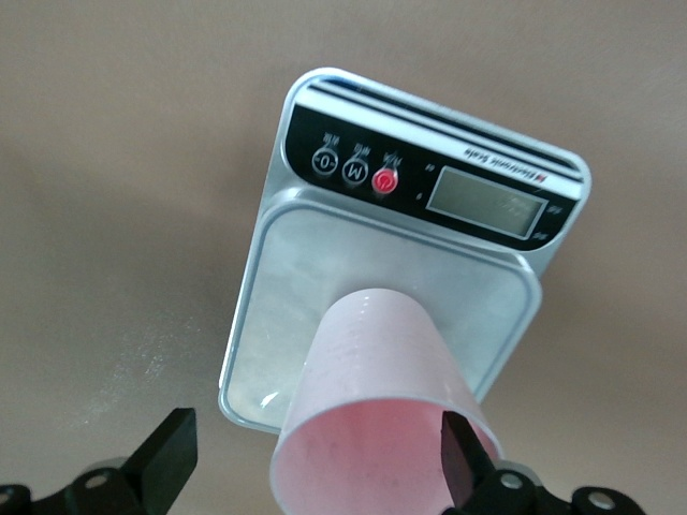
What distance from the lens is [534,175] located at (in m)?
0.197

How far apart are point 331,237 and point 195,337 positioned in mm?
127

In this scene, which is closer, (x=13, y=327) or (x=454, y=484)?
(x=454, y=484)

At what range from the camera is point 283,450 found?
158mm

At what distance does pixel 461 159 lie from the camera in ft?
0.634

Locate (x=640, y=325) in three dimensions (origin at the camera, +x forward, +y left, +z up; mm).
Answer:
(259, -185, -40)

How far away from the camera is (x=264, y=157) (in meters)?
0.213

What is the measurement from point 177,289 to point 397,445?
153 mm

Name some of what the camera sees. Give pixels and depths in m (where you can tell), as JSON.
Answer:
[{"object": "pink cup", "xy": [376, 420]}, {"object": "scale", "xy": [280, 259], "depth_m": 0.203}]

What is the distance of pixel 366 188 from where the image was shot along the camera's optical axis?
0.200m

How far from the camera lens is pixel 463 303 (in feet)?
0.701

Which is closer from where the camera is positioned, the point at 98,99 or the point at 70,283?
the point at 98,99

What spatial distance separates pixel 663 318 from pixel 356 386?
22.5 centimetres

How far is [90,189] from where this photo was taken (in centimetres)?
22.1

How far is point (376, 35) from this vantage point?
7.39 inches

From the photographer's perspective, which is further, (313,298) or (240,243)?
(240,243)

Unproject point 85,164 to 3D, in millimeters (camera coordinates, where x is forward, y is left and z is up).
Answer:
(215, 136, 51)

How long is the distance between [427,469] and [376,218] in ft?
0.380
